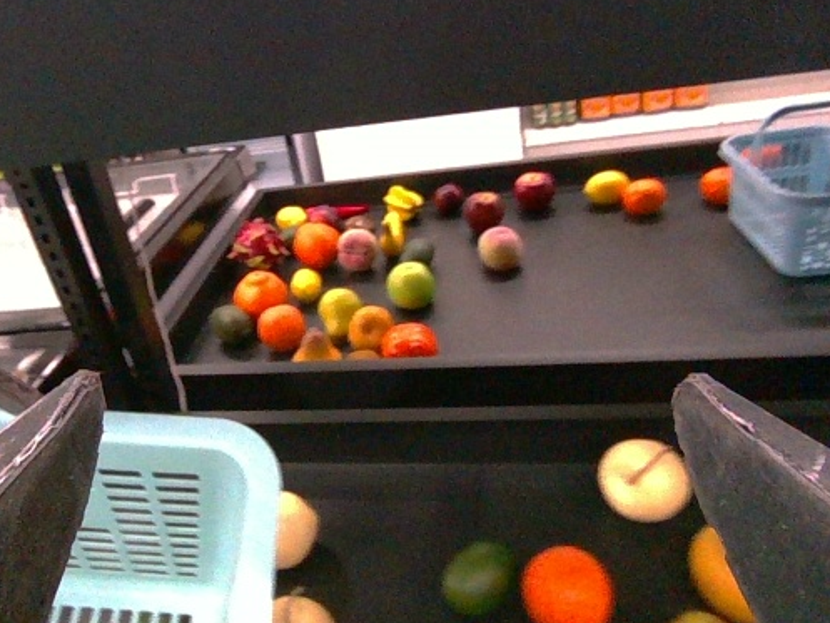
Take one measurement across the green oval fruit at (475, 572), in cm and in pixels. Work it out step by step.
Real span: about 5.6 cm
Endpoints: (457, 554), (503, 600)
Span in pixels = sqrt((503 - 457)^2 + (600 - 554)^2) = 65 px
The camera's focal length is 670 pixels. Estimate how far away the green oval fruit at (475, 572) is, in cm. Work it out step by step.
Distance = focal length * real span / span in pixels = 670 * 5.6 / 65 = 57.7 cm
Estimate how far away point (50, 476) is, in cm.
8.3
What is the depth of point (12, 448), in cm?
7.9
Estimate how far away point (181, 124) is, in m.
0.243
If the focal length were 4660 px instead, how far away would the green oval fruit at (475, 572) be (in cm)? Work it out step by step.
Distance = focal length * real span / span in pixels = 4660 * 5.6 / 65 = 401.5 cm
